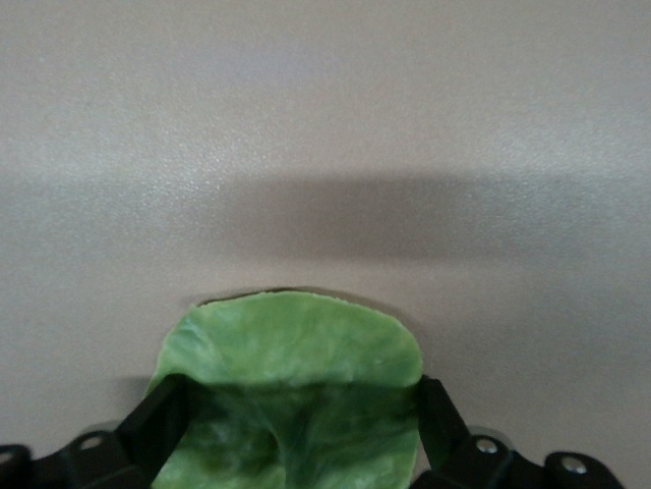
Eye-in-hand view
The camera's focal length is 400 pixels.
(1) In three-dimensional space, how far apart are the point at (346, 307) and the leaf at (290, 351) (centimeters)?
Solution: About 2.5cm apart.
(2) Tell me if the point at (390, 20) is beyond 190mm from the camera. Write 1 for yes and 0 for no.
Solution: 0
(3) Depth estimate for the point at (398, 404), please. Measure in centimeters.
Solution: 14.4cm, roughly.
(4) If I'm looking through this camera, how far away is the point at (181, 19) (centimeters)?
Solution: Roughly 13.0cm from the viewpoint.
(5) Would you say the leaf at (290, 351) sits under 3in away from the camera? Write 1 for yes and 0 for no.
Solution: 0
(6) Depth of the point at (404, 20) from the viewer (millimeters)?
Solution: I'd say 132mm.
